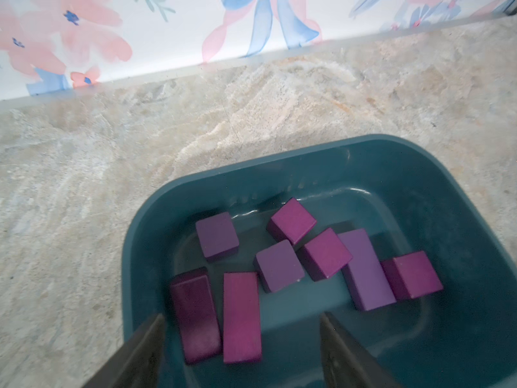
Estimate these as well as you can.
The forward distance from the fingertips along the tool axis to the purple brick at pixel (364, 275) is 72 mm.
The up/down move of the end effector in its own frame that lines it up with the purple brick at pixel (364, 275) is 49 mm down.
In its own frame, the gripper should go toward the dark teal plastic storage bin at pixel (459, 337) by 154 mm to the right and 65 mm down.
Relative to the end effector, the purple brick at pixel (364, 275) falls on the right.
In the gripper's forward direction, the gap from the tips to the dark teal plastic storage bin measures 33 mm.
